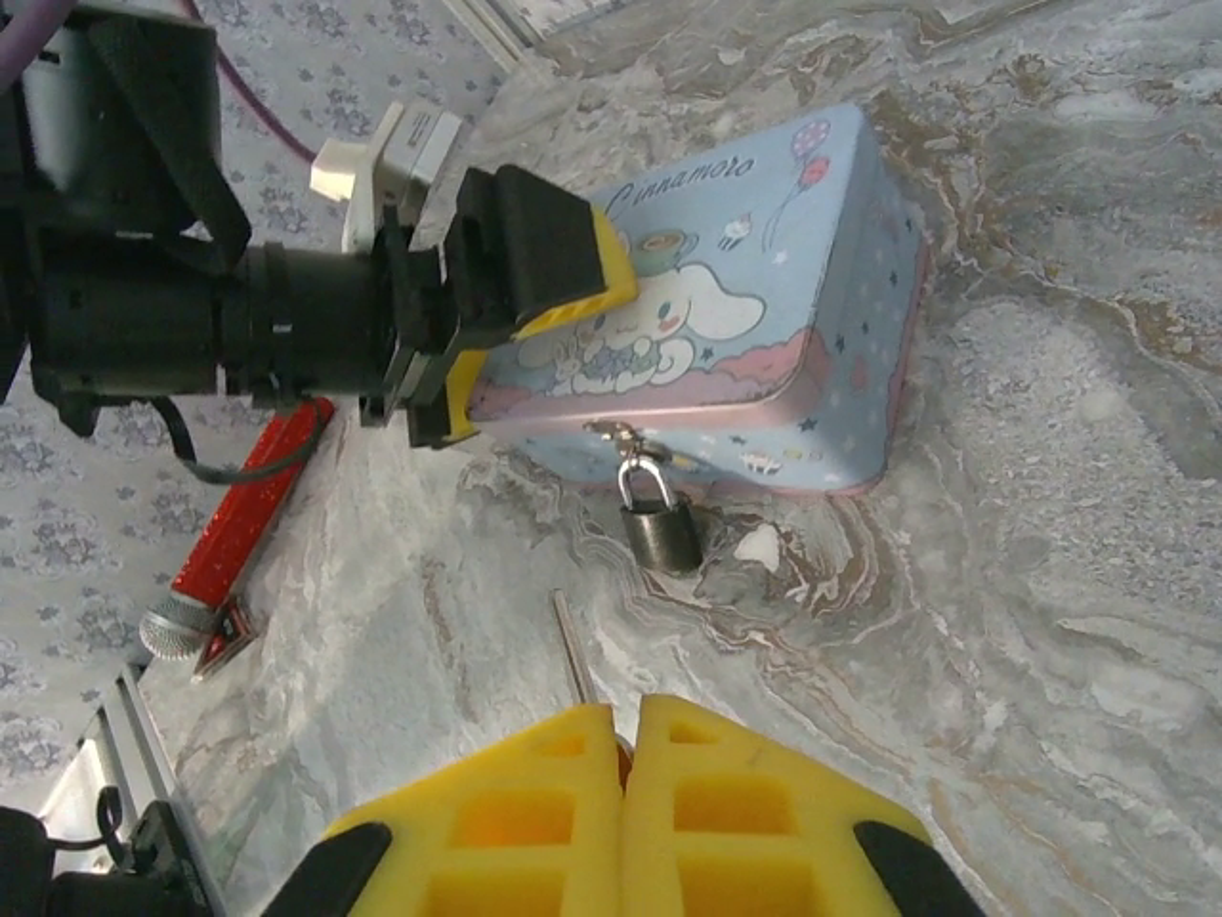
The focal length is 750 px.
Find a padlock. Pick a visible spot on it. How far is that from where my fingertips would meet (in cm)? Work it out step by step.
Where the fingertips would meet: at (621, 741), depth: about 9.3 cm
Padlock: at (663, 539), depth: about 30.4 cm
Ahead = object depth - fingertip depth = 30.4 - 9.3 = 21.1 cm
Right of the fingertips: about 1.9 cm
Down from the fingertips: about -0.3 cm
Total distance = sqrt(ahead^2 + right^2 + down^2) = sqrt(21.1^2 + 1.9^2 + (-0.3)^2) = 21.2 cm
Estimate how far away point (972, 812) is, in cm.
21.1
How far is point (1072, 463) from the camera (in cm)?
23.8
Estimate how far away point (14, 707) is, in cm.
62.4
